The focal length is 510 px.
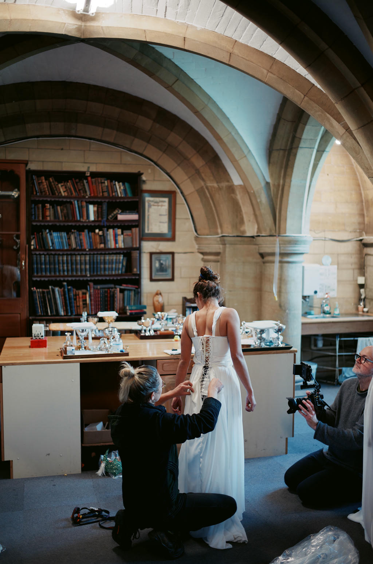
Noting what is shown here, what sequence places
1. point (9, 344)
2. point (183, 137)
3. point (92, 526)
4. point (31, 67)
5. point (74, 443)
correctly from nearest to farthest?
point (92, 526) < point (74, 443) < point (9, 344) < point (31, 67) < point (183, 137)

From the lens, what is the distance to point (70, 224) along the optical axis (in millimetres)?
6738

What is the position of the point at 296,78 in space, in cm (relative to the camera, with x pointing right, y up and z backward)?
(91, 169, -420)

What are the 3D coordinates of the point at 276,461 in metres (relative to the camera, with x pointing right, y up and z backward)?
(0.78, -1.55, -4.38)

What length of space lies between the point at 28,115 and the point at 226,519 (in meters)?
5.52

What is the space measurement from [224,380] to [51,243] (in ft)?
13.6

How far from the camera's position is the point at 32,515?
338 cm

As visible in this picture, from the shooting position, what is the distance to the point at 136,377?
8.61 ft

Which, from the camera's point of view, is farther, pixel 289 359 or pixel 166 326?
pixel 166 326

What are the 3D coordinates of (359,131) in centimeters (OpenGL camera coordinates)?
(122, 106, -357)

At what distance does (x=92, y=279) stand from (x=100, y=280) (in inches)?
4.6

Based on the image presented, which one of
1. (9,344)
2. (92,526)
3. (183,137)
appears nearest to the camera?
(92,526)

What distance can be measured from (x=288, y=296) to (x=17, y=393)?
11.3 feet

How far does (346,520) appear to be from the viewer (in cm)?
335

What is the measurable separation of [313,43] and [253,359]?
251 centimetres

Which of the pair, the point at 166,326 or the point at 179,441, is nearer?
the point at 179,441

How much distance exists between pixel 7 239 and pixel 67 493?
366 cm

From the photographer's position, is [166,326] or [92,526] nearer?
[92,526]

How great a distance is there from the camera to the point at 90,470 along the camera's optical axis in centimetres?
417

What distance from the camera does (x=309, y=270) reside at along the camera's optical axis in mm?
7148

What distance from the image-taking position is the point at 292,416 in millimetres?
4520

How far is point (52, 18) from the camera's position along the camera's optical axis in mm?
4410

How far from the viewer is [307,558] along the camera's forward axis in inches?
106
